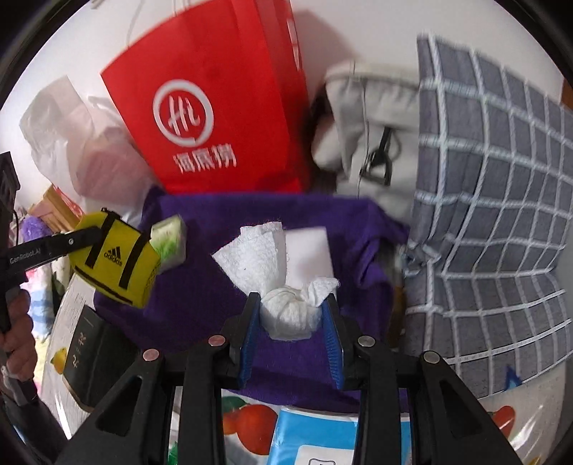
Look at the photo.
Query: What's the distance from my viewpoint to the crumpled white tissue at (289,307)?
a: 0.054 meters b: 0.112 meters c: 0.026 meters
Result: b: 0.112 meters
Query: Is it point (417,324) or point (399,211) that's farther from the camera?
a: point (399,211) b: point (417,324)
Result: a: point (399,211)
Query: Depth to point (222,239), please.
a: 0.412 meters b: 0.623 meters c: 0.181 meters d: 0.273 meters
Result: d: 0.273 meters
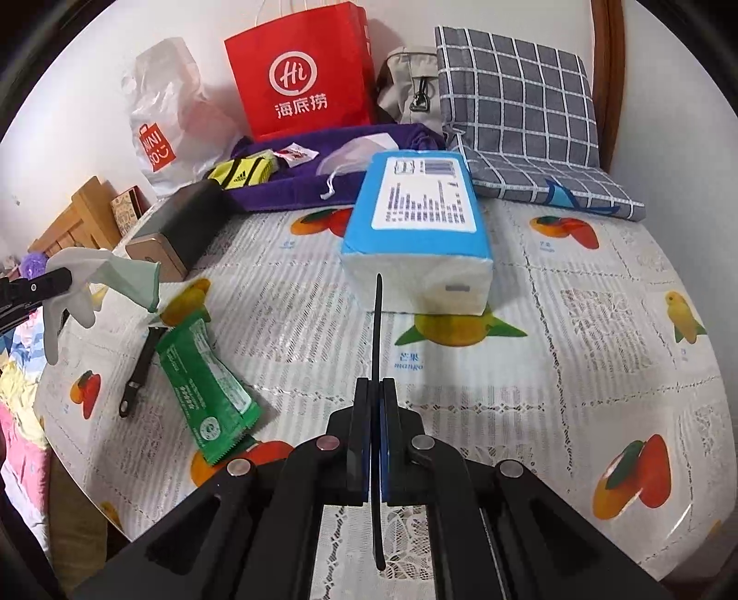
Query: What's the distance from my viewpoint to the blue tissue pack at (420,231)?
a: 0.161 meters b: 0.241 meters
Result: a: 0.161 meters
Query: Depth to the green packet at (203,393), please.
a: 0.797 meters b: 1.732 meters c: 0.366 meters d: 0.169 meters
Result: d: 0.169 meters
